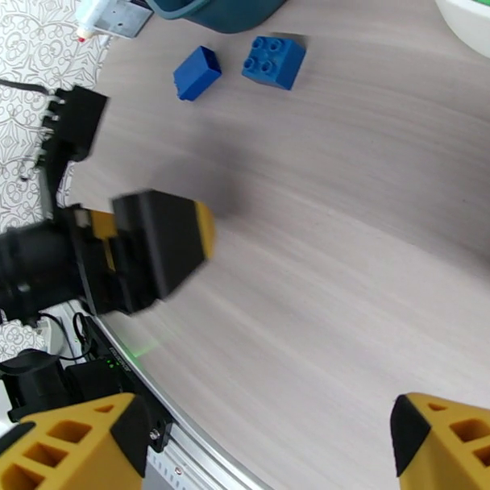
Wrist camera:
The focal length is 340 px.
Input: What lateral offset separates the blue brick @ (x=274, y=60) from the gripper's fingertips?
Output: 4mm left.
Input: From the tips of the fingers, how far forward along the approach axis is the blue brick @ (x=274, y=60)?
Output: About 170mm.
Input: What vertical offset, in the gripper frame, lies between the blue brick @ (x=274, y=60) and the gripper's approach axis?
Output: 103mm up.
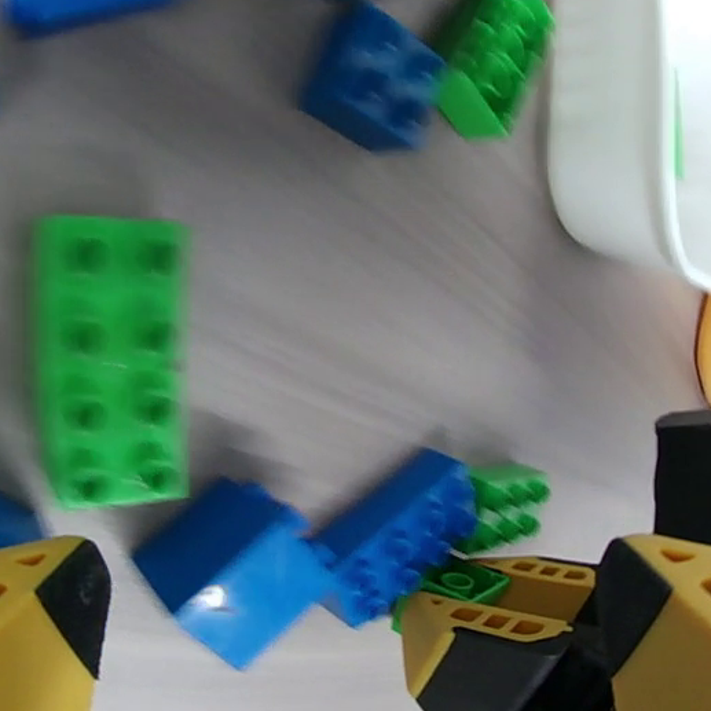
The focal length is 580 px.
Input: What lateral offset separates the white rounded plastic tub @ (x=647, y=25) from the gripper's fingertips?
Output: 121mm right.
Input: From the tips of the fingers, how far forward along the approach axis is the green studded plastic brick @ (x=107, y=275)?
Output: About 44mm.
Input: What vertical offset, in the gripper frame, lies between the green studded plastic brick @ (x=107, y=275) and the gripper's approach axis?
Output: 39mm up.
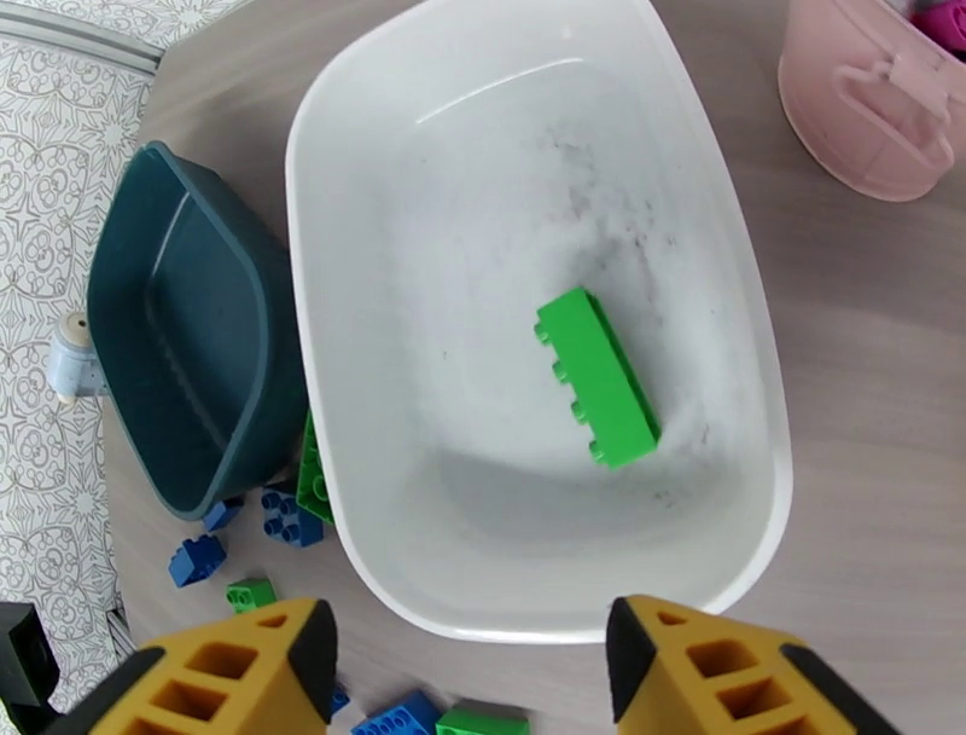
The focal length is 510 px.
Input: What lateral offset separates the green lego brick @ (x=592, y=363) from the gripper's fingertips?
Output: 35mm right.
Input: From the tips of the fingers, how far forward along the approach axis is the green lego brick @ (x=592, y=363)?
Output: About 96mm.
Input: What vertical offset, in the gripper frame, lies between the green lego brick @ (x=592, y=363) and the gripper's approach axis?
Output: 9mm up.
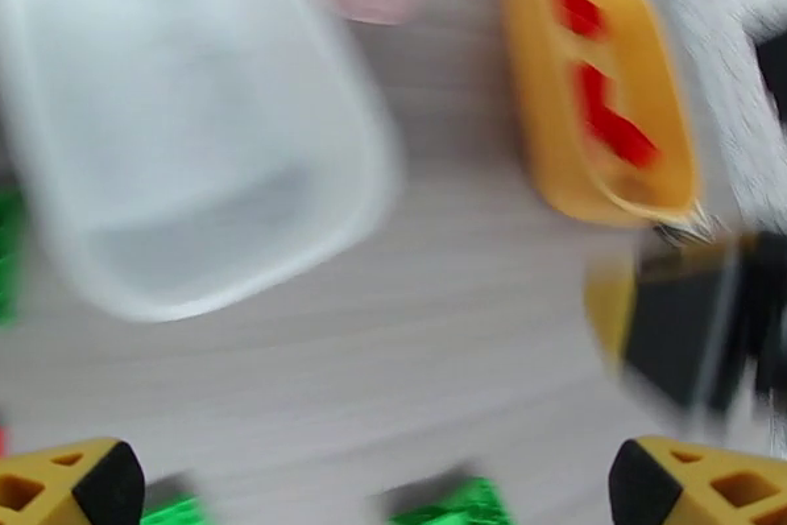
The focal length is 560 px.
Input: What lateral offset separates the white plastic tub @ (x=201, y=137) from the gripper's fingertips?
Output: 88mm left.
Input: From the tips of the fingers, how far forward along the approach axis is the white plastic tub?
Output: About 230mm.
